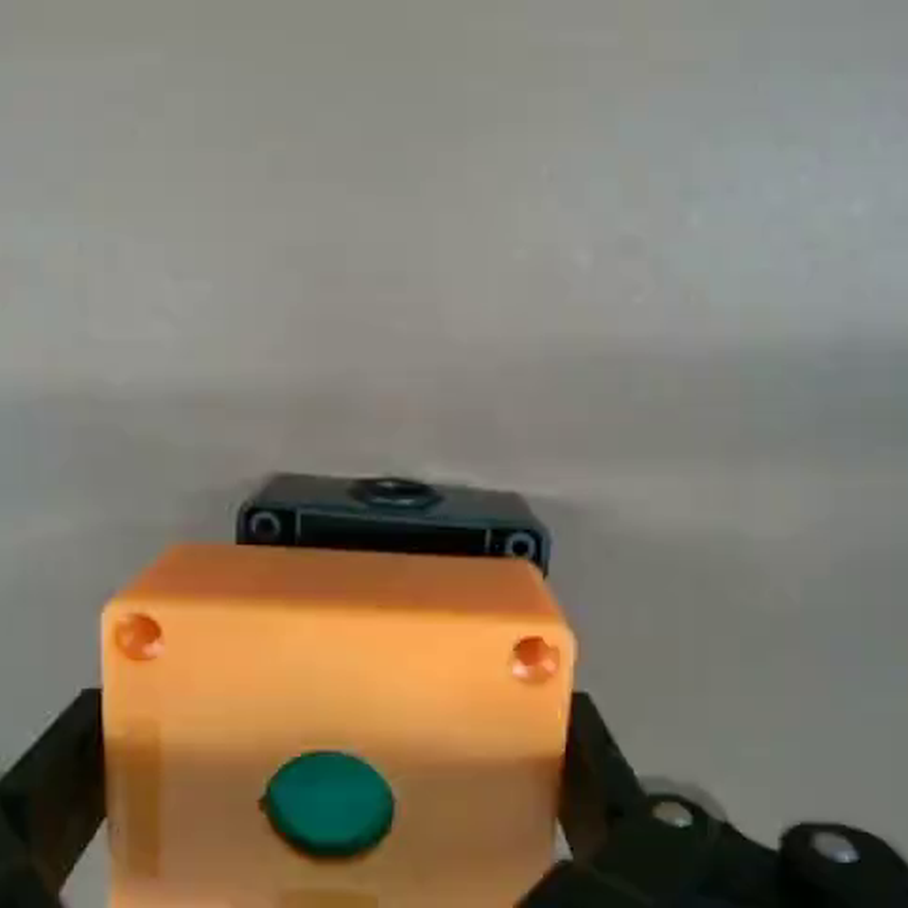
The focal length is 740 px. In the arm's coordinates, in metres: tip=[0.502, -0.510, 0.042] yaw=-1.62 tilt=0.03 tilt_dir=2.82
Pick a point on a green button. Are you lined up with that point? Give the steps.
Green button: at (328, 797)
Where the gripper would land: (340, 702)
Error right in the picture ~ 0.001 m
Error up in the picture ~ 0.004 m
Picture right, in the arm's axes = (cos(yaw), sin(yaw)) = (cos(-1.62), sin(-1.62)) = (-0.049, -0.999)
Picture up, in the arm's axes = (-sin(yaw), cos(yaw)) = (0.999, -0.049)
Move = error right * picture right + error up * picture up = 0.001 * (-0.049, -0.999) + 0.004 * (0.999, -0.049) = (0.004, -0.001) m
Target = tip + move = (0.502, -0.510) + (0.004, -0.001) = (0.506, -0.511) m
Length of the move = sqrt(0.004**2 + (-0.001)**2) = 0.004 m
Lined up (within 0.02 m)? 0.004 < 0.02, so yes
